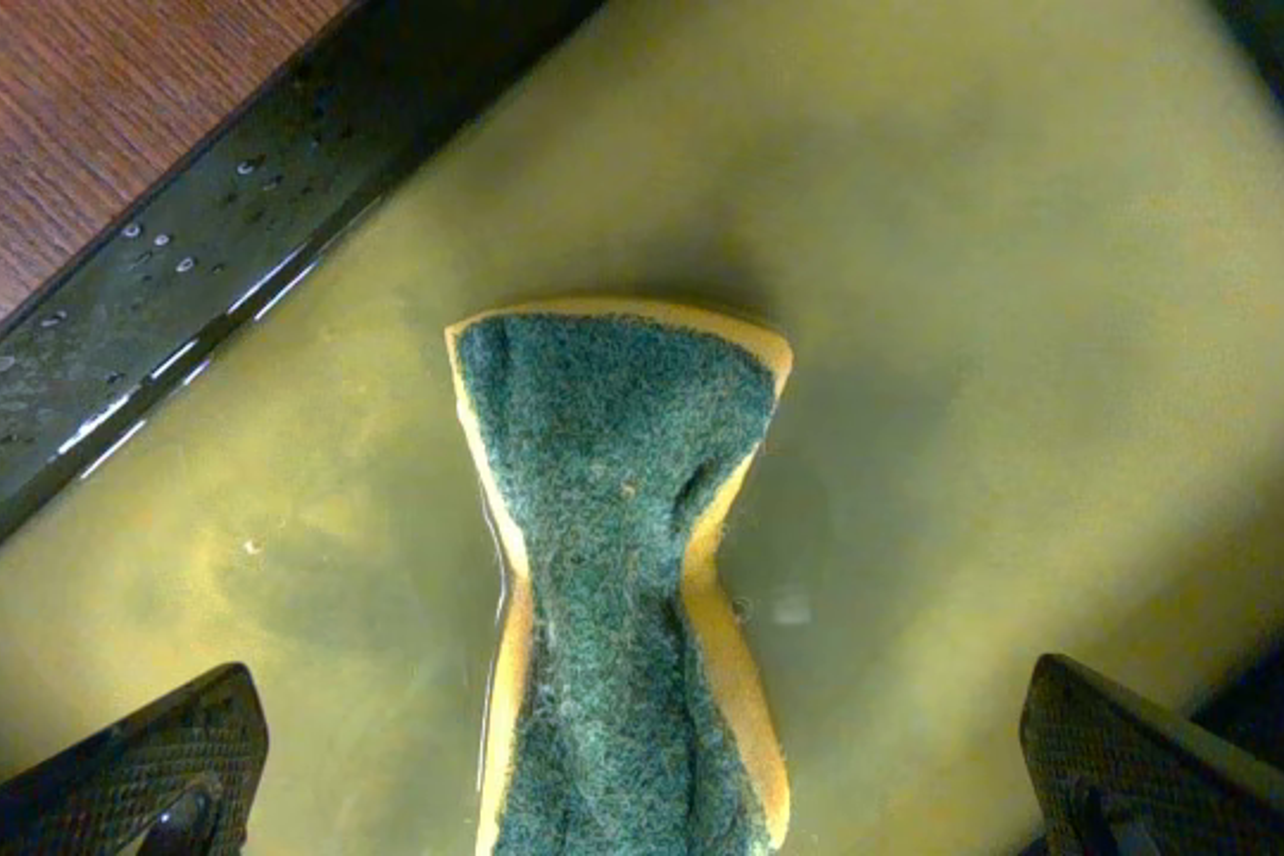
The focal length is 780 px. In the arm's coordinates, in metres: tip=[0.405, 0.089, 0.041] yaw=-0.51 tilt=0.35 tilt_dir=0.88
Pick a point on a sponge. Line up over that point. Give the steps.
Sponge: pixel (617, 391)
Where the gripper would land: (632, 635)
Offset right in the image ≈ -0.003 m
Offset up in the image ≈ 0.037 m
Image right, in the arm's axes = (cos(yaw), sin(yaw)) = (cos(-0.51), sin(-0.51)) = (0.873, -0.488)
Image up, in the arm's axes = (-sin(yaw), cos(yaw)) = (0.488, 0.873)
Move = offset right × image right + offset up × image up = -0.003 × (0.873, -0.488) + 0.037 × (0.488, 0.873) = (0.015, 0.034) m
Target = tip + move = (0.405, 0.089) + (0.015, 0.034) = (0.420, 0.123) m
Length of the move = √(0.015² + 0.034²) = 0.037 m
Already lined up (within 0.02 m)? 0.037 ≥ 0.02, so no
